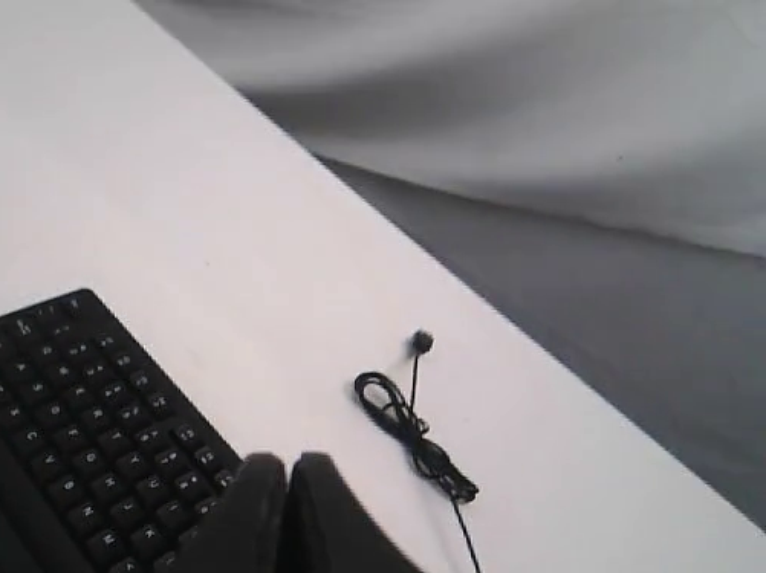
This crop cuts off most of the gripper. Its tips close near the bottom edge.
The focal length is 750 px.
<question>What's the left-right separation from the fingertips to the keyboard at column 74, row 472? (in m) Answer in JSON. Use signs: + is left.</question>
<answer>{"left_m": 0.108}</answer>
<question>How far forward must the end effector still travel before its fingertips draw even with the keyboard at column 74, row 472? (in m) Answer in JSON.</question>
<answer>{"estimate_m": 0.259}</answer>
